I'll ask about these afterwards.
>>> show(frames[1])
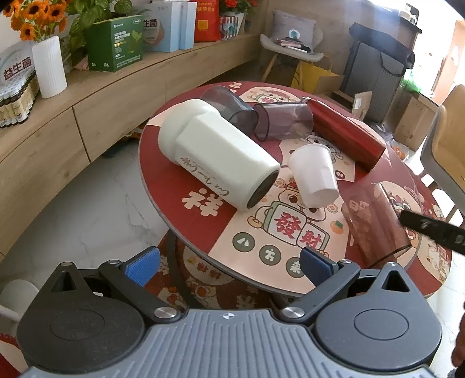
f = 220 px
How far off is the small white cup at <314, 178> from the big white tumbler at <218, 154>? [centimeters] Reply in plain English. I'd say 11.9cm.
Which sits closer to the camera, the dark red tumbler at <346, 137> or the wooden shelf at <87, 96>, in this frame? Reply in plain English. The dark red tumbler is the nearer one.
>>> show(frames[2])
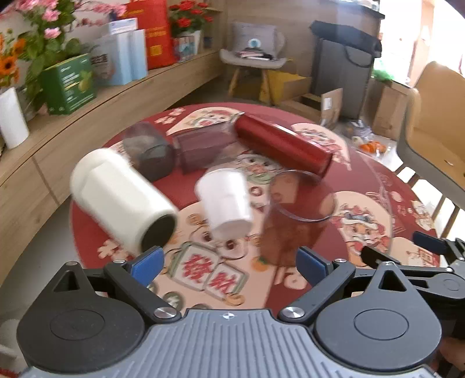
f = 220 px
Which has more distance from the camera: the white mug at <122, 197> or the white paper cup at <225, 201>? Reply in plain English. The white paper cup.
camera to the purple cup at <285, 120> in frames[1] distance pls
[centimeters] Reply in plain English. I'd say 33.0cm.
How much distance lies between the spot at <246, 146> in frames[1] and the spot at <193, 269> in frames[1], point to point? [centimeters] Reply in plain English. About 51.9cm apart.
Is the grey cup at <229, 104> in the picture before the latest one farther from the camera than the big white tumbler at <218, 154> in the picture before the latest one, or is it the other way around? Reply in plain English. I think the grey cup.
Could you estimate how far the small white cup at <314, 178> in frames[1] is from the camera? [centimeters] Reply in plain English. About 24.9cm from the camera.
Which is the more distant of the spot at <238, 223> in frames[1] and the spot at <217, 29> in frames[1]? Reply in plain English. The spot at <217, 29> in frames[1].
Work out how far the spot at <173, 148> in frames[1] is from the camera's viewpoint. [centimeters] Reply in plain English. That's 24.5cm.
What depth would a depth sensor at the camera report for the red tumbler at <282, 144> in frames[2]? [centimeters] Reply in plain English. I'd estimate 34.1cm.
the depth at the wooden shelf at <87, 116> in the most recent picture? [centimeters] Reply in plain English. 61.3cm from the camera.
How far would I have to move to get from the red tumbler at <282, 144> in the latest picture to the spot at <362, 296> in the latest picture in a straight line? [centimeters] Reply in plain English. About 30.8cm, straight-line.
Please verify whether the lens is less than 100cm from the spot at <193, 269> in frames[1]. Yes.
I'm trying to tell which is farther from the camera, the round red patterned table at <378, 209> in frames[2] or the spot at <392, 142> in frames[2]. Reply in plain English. It would be the spot at <392, 142> in frames[2].
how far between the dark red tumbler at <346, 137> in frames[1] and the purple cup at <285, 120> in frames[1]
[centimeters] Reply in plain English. My estimate is 12.8cm.
